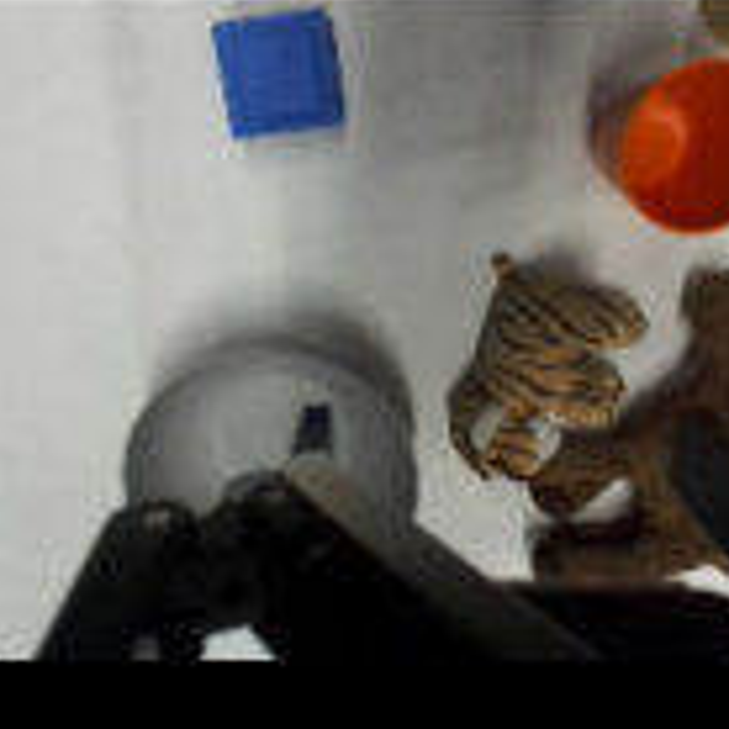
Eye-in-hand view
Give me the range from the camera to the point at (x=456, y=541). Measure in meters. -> Approximately 0.469 meters
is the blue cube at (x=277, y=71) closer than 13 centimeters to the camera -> No
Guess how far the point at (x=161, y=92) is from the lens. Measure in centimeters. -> Approximately 36.2 centimeters
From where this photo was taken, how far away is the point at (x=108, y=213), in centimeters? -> Approximately 38.8 centimeters
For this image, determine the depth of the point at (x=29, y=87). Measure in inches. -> Approximately 14.3 inches
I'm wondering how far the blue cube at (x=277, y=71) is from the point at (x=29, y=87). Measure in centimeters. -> Approximately 15.7 centimeters
